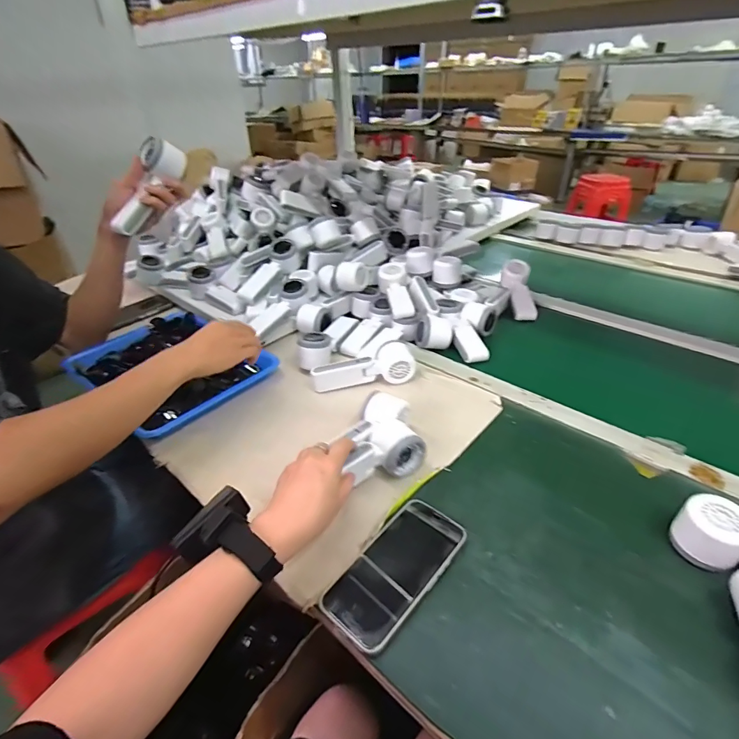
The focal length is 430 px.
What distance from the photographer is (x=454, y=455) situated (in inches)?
22.67

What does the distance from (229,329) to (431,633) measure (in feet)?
1.541

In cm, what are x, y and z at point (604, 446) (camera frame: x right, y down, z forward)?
(31.4, 10.3, 57.0)

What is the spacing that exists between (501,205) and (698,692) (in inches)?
54.99

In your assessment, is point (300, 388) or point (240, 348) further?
point (300, 388)

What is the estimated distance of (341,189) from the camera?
1115mm

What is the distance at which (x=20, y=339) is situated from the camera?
757 mm

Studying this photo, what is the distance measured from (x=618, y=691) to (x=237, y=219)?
1175 mm

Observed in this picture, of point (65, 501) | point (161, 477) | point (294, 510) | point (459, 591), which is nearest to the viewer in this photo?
point (294, 510)

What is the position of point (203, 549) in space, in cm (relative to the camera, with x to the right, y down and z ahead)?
(-14.6, 15.8, 37.3)

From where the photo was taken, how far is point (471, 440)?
1.971 ft

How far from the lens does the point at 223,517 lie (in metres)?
0.383

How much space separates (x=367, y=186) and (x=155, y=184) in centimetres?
69.0

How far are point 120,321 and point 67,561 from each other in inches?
19.21

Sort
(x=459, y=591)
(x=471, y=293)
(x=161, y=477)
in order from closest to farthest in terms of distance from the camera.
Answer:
1. (x=459, y=591)
2. (x=161, y=477)
3. (x=471, y=293)

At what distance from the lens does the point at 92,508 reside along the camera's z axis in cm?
66.3

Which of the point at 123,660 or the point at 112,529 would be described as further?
the point at 112,529

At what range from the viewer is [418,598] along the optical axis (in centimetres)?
41.4

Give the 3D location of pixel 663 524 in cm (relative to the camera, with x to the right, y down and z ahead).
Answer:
(32.6, 17.2, 47.1)

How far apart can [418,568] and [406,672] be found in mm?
89

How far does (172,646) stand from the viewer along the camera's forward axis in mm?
321

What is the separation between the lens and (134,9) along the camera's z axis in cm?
106.4

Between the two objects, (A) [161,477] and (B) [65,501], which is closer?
(B) [65,501]
